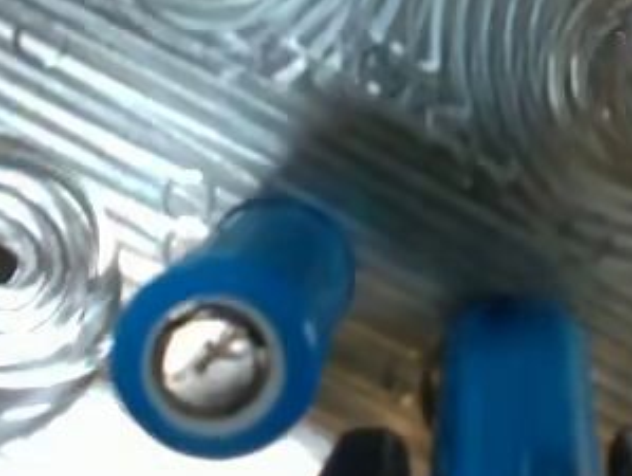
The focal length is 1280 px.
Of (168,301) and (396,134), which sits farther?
(396,134)

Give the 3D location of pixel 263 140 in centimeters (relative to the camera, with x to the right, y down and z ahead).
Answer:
(-0.6, -1.2, 15.7)

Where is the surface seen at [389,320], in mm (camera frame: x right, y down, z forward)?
(9, 10, 159)

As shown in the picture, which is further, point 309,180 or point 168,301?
point 309,180

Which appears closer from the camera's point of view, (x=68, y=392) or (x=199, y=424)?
(x=199, y=424)

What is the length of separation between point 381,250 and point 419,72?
22 mm

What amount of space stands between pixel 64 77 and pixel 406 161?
0.042 meters

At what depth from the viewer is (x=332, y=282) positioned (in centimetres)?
14.0

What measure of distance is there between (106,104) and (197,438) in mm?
55

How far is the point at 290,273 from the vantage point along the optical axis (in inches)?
4.82

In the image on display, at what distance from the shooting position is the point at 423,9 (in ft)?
0.500

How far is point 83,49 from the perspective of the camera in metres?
0.157

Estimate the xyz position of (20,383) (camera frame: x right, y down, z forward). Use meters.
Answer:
(-0.036, 0.018, 0.164)

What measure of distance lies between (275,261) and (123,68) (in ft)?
0.146

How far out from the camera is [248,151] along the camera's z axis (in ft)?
0.516

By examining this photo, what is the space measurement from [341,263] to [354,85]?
0.022 metres

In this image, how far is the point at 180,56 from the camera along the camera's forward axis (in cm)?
15.6

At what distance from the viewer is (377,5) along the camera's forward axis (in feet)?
0.502

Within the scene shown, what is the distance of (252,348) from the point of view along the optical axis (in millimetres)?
115

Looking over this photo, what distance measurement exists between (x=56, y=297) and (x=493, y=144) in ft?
0.185

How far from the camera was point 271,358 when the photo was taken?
0.378ft
